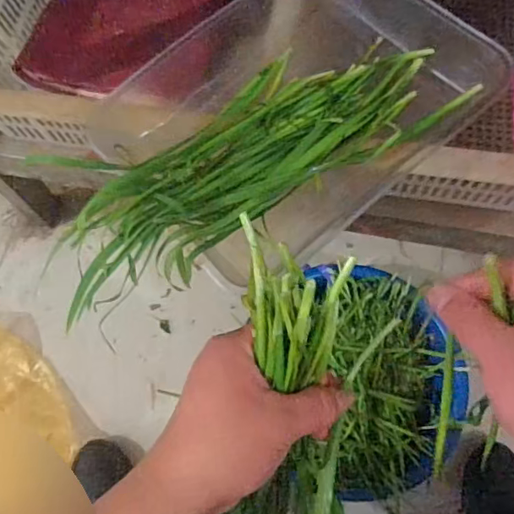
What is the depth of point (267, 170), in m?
0.46
